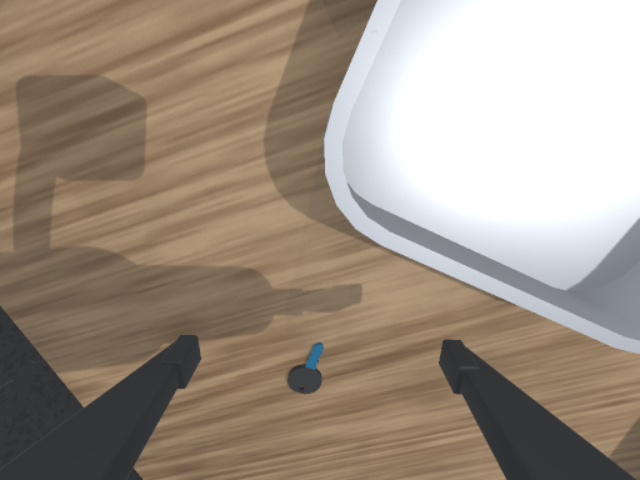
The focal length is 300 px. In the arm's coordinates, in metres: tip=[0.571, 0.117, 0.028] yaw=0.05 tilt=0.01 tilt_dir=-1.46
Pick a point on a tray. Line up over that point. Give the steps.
Tray: pixel (501, 150)
Going straight down, the gripper lands at: (320, 284)
Gap right in the picture ≈ 0.086 m
Gap up in the picture ≈ 0.075 m
Picture right, in the arm's axes = (cos(yaw), sin(yaw)) = (cos(0.05), sin(0.05)) = (0.999, 0.050)
Picture up, in the arm's axes = (-sin(yaw), cos(yaw)) = (-0.050, 0.999)
Move = gap right × picture right + gap up × picture up = 0.086 × (0.999, 0.050) + 0.075 × (-0.050, 0.999) = (0.082, 0.079) m
New position = tip + move = (0.571, 0.117) + (0.082, 0.079) = (0.653, 0.196) m
Length of the move = √(0.082² + 0.079²) = 0.114 m
Lined up already (within 0.02 m)? 0.114 ≥ 0.02, so no
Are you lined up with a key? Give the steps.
Key: pixel (306, 373)
Going straight down, the gripper lands at: (320, 284)
Gap right in the picture ≈ -0.008 m
Gap up in the picture ≈ -0.064 m
Picture right, in the arm's axes = (cos(yaw), sin(yaw)) = (cos(0.05), sin(0.05)) = (0.999, 0.050)
Picture up, in the arm's axes = (-sin(yaw), cos(yaw)) = (-0.050, 0.999)
Move = gap right × picture right + gap up × picture up = -0.008 × (0.999, 0.050) + (-0.064) × (-0.050, 0.999) = (-0.005, -0.064) m
New position = tip + move = (0.571, 0.117) + (-0.005, -0.064) = (0.566, 0.053) m
Length of the move = √((-0.005)² + (-0.064)²) = 0.064 m
Lined up (within 0.02 m)? 0.064 ≥ 0.02, so no
